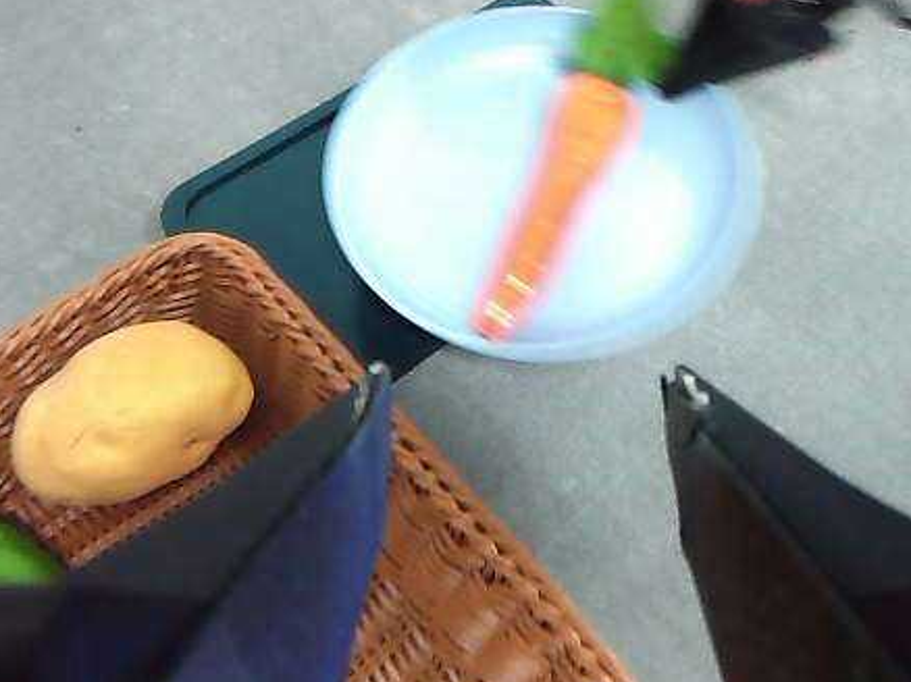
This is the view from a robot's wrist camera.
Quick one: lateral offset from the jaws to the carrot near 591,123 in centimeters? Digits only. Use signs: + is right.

+3.0

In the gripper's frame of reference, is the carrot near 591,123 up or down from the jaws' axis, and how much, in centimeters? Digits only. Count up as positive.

-5.5

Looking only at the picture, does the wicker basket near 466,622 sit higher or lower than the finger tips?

Lower.

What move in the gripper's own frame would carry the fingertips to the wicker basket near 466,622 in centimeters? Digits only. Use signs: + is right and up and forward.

-2.5, -20.4, +17.0

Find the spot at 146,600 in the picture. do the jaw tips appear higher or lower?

Higher.

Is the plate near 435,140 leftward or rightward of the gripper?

left

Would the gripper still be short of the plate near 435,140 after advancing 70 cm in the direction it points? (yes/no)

No.

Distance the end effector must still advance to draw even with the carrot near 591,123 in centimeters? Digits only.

34.7

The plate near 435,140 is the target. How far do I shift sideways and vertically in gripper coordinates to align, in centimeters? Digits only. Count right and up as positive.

-5.0, -6.6

